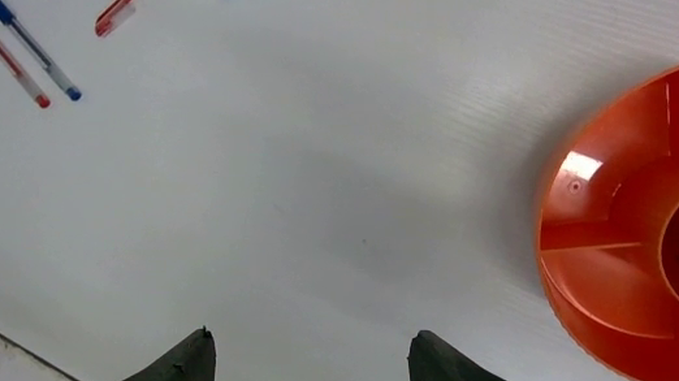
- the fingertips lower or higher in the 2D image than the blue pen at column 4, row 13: lower
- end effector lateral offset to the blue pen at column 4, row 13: 24.7 centimeters left
